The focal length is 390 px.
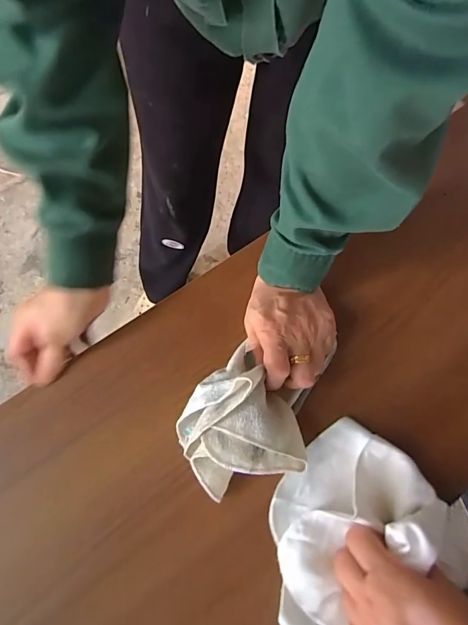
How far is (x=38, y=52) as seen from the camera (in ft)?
0.874

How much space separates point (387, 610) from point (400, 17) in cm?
33.9

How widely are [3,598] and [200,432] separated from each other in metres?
0.213

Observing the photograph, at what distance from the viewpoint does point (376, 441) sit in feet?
1.129

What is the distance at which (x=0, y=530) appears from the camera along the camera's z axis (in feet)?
1.137

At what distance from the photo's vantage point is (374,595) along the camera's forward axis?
27.3 cm

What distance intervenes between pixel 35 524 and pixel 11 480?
1.78 inches

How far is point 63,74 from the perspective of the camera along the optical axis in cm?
27.1

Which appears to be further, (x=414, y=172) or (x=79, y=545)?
(x=79, y=545)

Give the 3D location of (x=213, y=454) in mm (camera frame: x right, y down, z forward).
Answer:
(-16, 112, 311)

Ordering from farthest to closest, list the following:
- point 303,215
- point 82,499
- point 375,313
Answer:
1. point 375,313
2. point 82,499
3. point 303,215

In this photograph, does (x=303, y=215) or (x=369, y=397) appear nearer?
(x=303, y=215)

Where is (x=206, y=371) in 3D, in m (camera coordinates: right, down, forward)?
(-0.027, 0.057, 0.379)

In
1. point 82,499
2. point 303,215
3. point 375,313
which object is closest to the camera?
point 303,215

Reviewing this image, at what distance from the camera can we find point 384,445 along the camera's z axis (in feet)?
1.118

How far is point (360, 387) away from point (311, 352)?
0.222 ft

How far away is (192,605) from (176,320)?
240 mm

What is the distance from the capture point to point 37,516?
35.0cm

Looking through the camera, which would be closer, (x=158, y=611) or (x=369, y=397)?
(x=158, y=611)

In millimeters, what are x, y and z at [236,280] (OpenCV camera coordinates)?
(2, -33, 404)

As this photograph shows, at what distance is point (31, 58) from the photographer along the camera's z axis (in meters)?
0.267

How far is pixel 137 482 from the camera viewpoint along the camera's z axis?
0.352 m

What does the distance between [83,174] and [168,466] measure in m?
0.257
